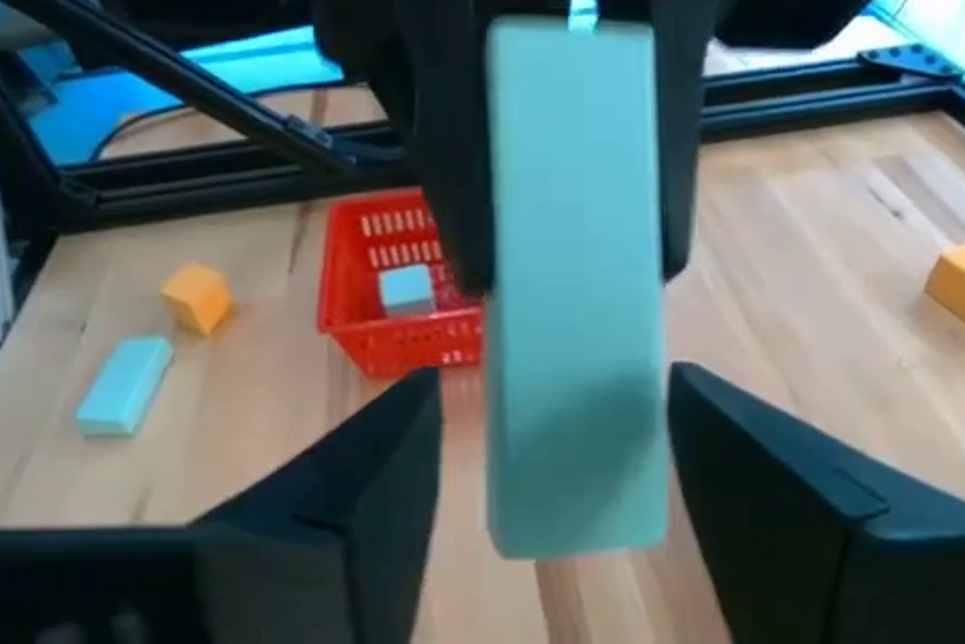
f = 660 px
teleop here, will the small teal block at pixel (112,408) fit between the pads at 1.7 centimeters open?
Nope.
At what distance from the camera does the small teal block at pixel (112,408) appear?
14.4 inches.
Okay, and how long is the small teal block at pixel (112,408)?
2.5 inches.
